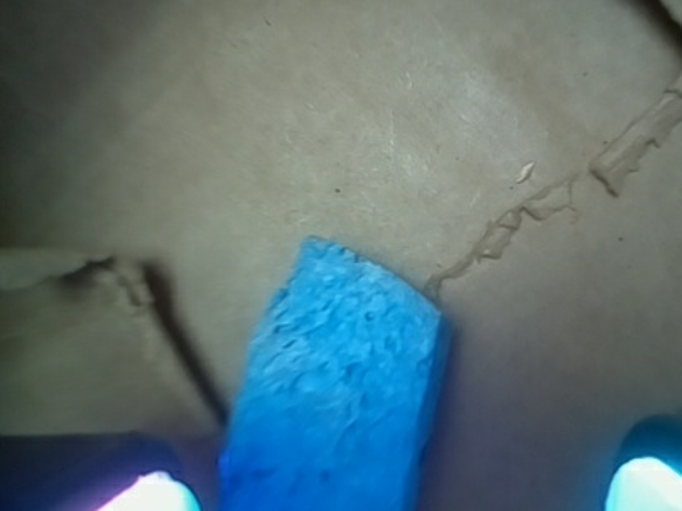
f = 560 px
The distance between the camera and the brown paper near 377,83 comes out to 10 cm.
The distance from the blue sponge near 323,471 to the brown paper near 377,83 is 6 cm.
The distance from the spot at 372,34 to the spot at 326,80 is 1 cm.
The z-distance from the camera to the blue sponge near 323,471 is 7 cm.
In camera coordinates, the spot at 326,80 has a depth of 10 cm.
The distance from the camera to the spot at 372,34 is 10 cm.
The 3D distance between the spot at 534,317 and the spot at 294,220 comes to 4 cm.
